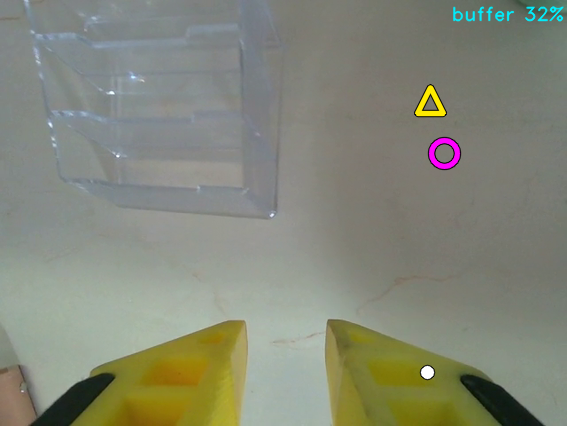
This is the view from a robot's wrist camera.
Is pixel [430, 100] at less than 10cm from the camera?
No
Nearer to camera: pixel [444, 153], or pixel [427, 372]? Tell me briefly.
In the comparison between pixel [444, 153] and pixel [427, 372], the closer to the camera is pixel [427, 372].
